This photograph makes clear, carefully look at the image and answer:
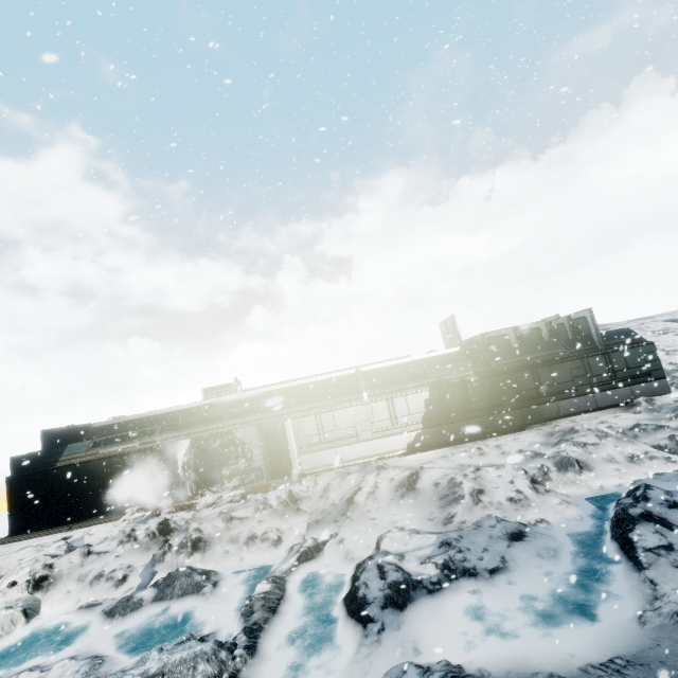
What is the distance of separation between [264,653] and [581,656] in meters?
5.59

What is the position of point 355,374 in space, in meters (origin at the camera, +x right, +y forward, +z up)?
(0.95, 19.52, -2.04)

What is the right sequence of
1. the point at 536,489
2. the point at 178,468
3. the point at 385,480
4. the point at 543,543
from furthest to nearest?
the point at 178,468, the point at 385,480, the point at 536,489, the point at 543,543

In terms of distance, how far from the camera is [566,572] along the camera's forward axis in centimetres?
741

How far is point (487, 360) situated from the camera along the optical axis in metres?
17.6

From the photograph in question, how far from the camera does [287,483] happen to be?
50.8ft

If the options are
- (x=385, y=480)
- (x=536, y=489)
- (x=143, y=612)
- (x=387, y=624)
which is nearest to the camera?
(x=387, y=624)

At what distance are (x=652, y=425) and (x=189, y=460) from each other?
1982cm

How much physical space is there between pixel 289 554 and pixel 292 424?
6.75 m

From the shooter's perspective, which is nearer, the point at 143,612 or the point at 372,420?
the point at 143,612

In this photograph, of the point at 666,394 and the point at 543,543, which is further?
the point at 666,394

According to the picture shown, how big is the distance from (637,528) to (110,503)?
2003 centimetres

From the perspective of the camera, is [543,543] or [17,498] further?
[17,498]

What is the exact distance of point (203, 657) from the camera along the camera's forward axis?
251 inches

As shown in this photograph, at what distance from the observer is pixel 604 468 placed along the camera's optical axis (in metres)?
11.3

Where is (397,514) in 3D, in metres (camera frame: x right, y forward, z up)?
(1.93, 11.12, -5.75)

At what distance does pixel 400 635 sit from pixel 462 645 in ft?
3.58

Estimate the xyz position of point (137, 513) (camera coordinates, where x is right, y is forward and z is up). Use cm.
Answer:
(-906, 1521, -782)

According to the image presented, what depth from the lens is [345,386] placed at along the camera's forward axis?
17.9 metres

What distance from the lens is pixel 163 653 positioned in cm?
663

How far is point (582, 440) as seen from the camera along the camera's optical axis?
1276cm

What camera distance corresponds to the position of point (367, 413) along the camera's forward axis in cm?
1652

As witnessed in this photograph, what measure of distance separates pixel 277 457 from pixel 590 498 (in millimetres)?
12426
